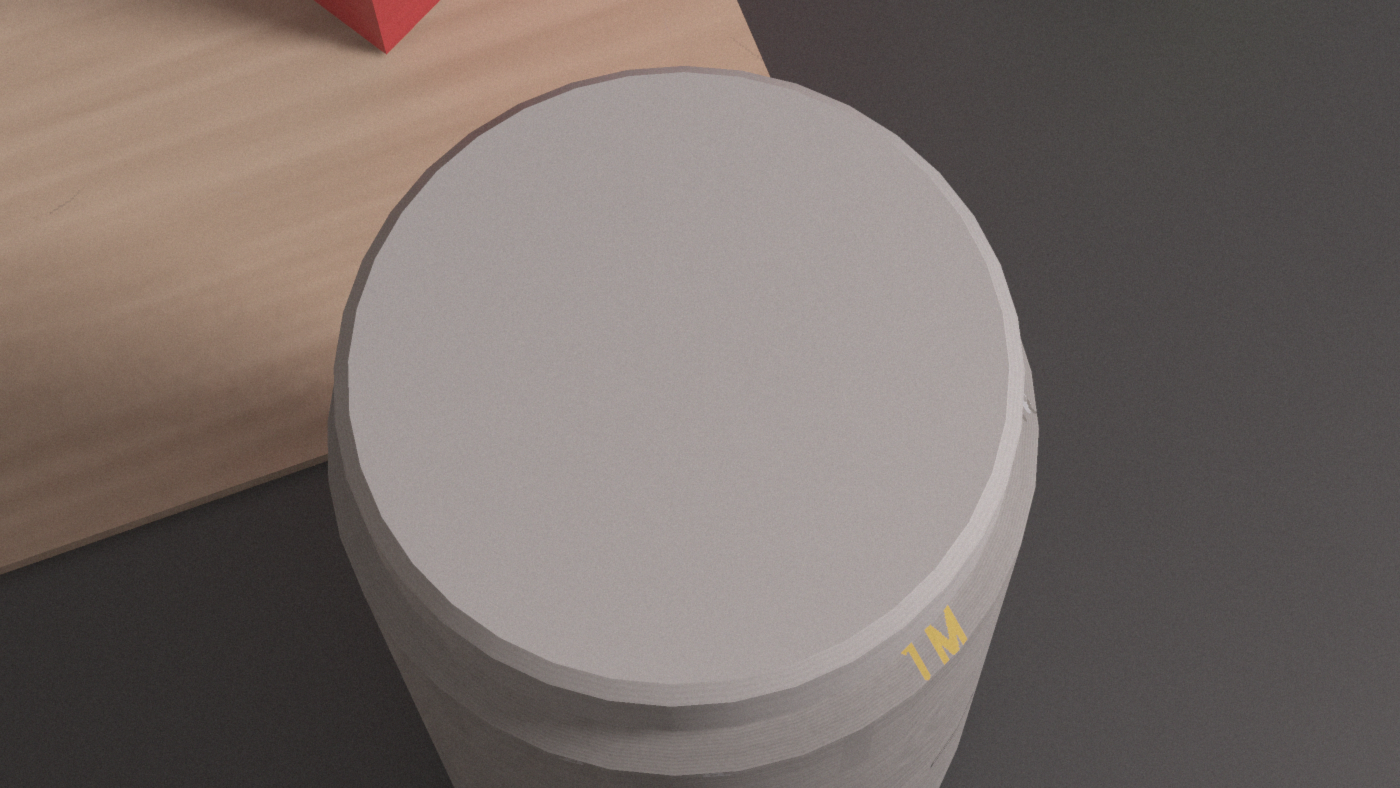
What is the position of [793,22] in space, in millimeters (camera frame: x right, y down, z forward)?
(17, -67, 457)

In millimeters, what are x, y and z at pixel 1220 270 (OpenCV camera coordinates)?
(90, -21, 438)

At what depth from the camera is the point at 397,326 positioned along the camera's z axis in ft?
0.977

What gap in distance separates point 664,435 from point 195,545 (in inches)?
6.06

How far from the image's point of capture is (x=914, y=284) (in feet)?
0.980

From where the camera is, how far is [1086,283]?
1.434 feet

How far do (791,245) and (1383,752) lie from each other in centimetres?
16.2

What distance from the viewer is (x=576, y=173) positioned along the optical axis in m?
0.305

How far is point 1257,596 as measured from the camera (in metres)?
0.416

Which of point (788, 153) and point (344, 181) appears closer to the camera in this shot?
point (788, 153)

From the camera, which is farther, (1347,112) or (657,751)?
(1347,112)

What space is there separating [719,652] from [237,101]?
20.4cm

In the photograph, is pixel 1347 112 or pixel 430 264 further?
pixel 1347 112

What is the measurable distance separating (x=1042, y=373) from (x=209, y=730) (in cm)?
15.0

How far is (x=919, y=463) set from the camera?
0.952 feet

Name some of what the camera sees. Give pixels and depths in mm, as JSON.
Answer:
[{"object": "jar", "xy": [684, 442], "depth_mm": 292}]

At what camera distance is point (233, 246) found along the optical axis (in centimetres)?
43.9

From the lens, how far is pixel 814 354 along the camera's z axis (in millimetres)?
296
